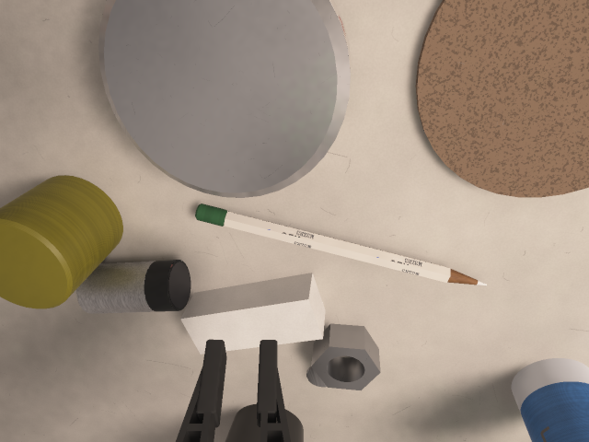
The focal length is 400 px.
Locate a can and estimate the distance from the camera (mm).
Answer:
[227, 87], 129 mm

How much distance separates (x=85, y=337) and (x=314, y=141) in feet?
0.688

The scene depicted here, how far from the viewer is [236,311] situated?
197mm

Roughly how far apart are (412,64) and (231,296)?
13.8cm

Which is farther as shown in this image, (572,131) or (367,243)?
(367,243)

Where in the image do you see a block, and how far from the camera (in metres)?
[257,313], 0.196 metres

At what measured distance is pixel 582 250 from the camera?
0.591ft

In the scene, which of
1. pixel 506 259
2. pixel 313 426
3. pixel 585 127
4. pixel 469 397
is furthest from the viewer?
pixel 313 426

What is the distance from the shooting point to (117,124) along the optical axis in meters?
0.178

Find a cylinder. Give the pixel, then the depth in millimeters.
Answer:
(54, 240), 161 millimeters

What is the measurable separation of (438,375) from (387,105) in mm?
160

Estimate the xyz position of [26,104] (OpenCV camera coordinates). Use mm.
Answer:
(-121, -52, 179)

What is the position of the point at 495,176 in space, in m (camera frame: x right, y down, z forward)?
(0.083, -0.018, 0.164)

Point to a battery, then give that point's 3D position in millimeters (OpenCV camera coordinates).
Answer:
(136,287), at (-77, 33, 194)

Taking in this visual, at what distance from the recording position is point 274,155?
13.9 cm

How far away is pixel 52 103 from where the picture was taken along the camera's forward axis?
0.582 ft

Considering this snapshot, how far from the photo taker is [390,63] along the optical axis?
5.98 inches

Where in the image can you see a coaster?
(509, 94)

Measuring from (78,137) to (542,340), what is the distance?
0.252 m

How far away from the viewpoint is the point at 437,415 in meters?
0.248

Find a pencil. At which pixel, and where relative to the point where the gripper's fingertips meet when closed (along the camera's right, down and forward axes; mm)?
[331, 245], offset (34, -29, 61)

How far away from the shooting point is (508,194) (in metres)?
0.168

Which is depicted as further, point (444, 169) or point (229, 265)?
point (229, 265)
